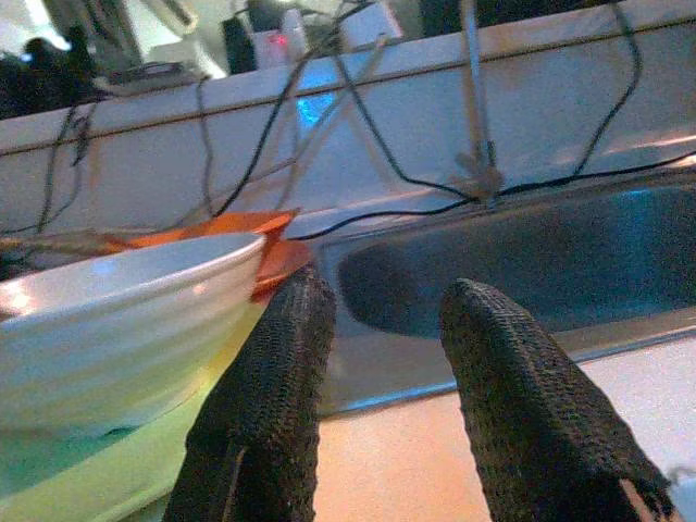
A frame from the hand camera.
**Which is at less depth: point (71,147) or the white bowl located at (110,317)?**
the white bowl located at (110,317)

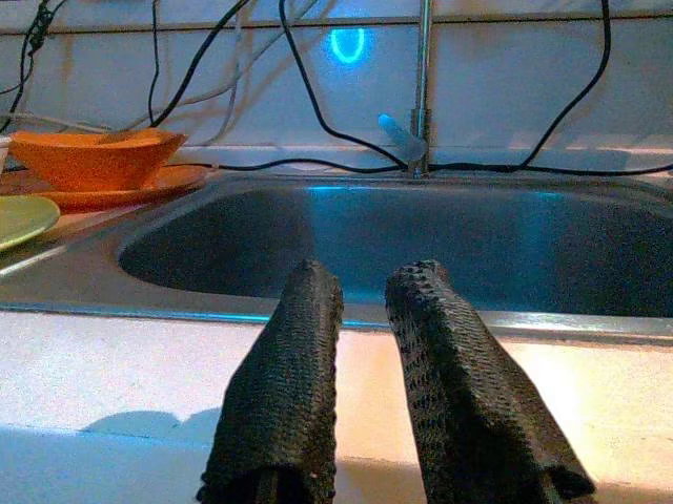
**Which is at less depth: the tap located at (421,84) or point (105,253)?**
point (105,253)

